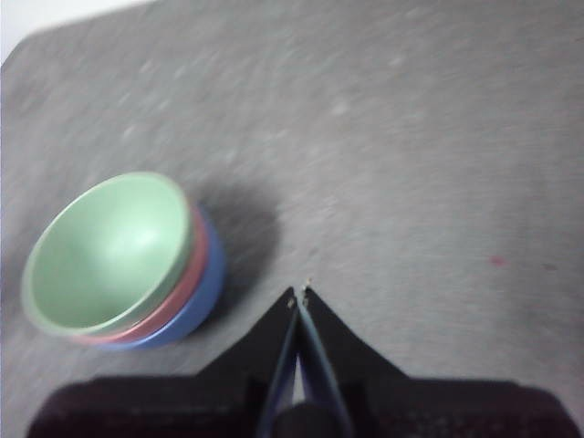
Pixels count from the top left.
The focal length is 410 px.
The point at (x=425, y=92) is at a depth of 442 mm.
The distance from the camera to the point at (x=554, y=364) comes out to 288 mm.
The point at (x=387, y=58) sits 486 mm from the camera.
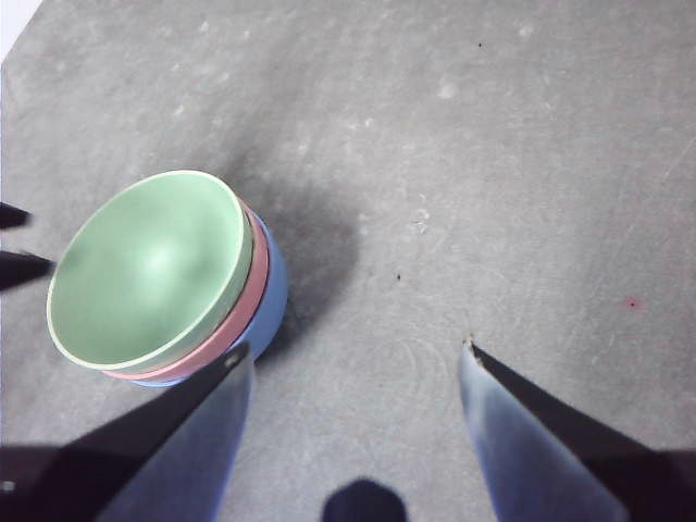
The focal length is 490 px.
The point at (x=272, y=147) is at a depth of 486 mm.
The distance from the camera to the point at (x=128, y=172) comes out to 547 mm.
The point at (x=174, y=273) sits 396 mm from the camera.
